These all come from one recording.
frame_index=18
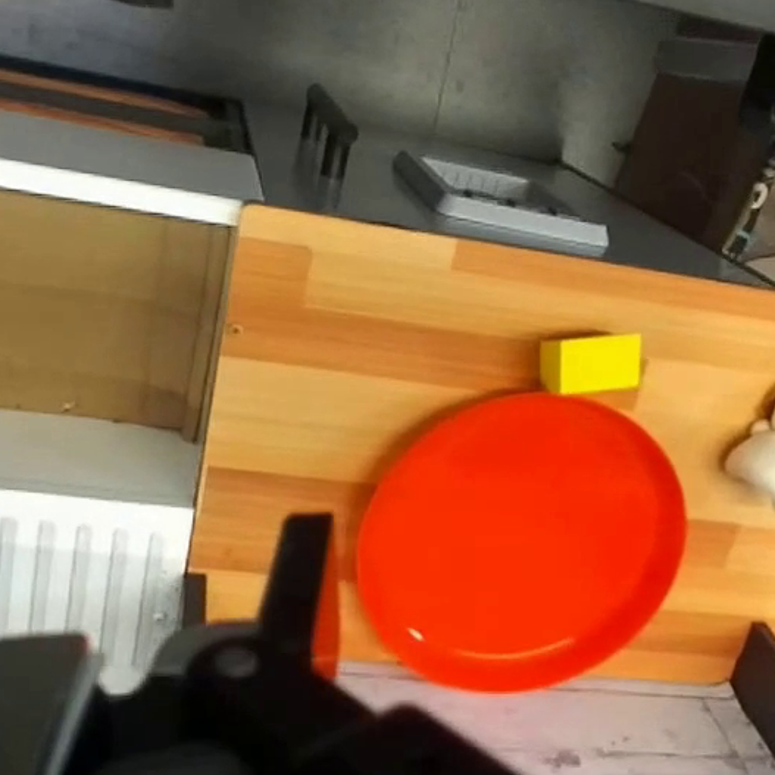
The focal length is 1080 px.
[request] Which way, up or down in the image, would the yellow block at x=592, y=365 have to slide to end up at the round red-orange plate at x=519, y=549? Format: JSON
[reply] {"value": "down"}
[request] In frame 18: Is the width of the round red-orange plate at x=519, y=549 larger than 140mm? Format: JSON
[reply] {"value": true}
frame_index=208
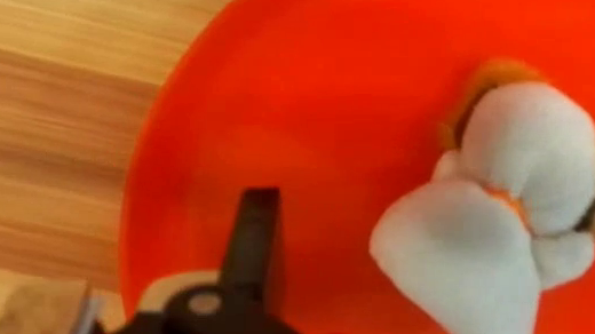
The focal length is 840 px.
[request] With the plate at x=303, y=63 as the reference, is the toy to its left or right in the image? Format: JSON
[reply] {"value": "right"}
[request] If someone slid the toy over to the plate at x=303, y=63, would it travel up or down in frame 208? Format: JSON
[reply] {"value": "up"}
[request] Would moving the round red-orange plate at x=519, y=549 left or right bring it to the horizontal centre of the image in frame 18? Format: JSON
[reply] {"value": "left"}
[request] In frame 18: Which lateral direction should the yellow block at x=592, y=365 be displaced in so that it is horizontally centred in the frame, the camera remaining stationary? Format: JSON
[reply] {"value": "left"}
